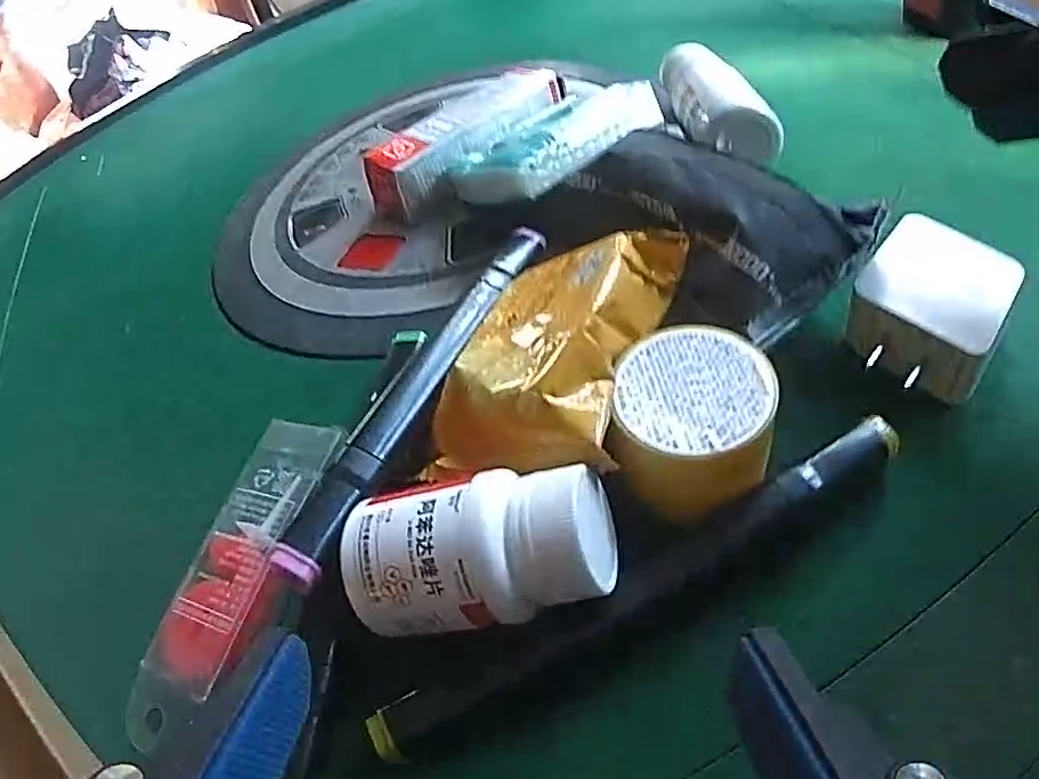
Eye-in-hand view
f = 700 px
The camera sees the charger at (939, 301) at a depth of 17.3 centimeters.
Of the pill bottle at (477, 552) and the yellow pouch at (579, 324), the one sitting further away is the yellow pouch.
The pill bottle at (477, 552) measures 3.1 centimeters across.
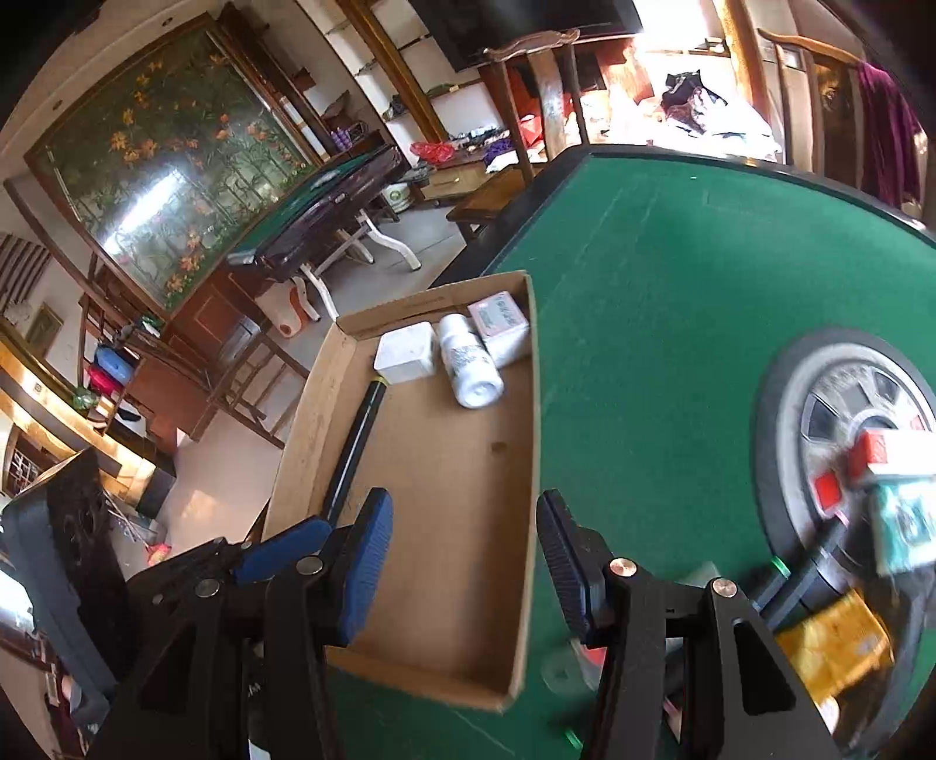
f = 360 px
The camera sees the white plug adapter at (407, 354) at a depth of 29.0 centimeters.
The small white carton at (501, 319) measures 3.5 centimeters across.
